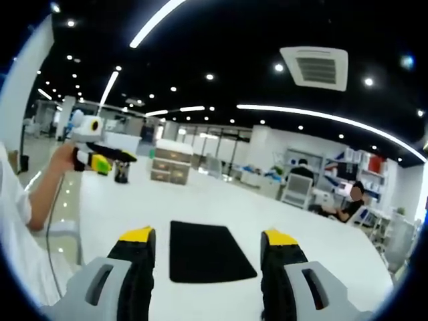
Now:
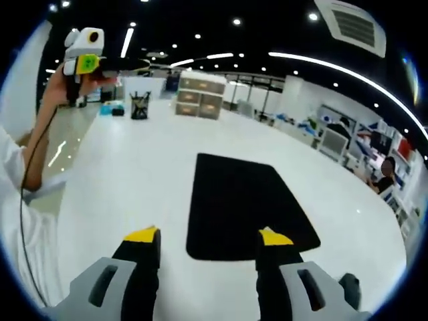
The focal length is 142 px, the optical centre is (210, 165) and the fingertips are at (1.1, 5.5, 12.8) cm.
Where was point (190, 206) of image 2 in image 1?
[169, 257]
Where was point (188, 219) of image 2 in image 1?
[168, 263]
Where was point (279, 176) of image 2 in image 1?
[231, 235]
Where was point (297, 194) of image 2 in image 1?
[245, 247]
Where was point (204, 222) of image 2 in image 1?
[178, 264]
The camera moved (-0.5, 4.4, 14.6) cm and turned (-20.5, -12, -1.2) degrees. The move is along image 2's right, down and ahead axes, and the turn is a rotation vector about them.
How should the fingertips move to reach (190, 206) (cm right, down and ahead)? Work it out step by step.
Match in image 1: (169, 257)
Lens distortion: too large to triangulate
Depth: about 18.8 cm
Right of the camera: about -2.8 cm
Down from the camera: about 5.6 cm
From the fingertips = (right, down, depth) - fingertips = (-2.8, 5.6, 18.8) - (1.1, 5.5, 12.8) = (-3.9, 0.1, 6.0) cm
Between the fingers? no
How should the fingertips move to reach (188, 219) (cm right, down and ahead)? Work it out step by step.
Match in image 1: (168, 263)
Lens distortion: too large to triangulate
Depth: about 16.7 cm
Right of the camera: about -2.8 cm
Down from the camera: about 6.8 cm
From the fingertips = (right, down, depth) - fingertips = (-2.8, 6.8, 16.7) - (1.1, 5.5, 12.8) = (-3.9, 1.3, 3.9) cm
Between the fingers? no
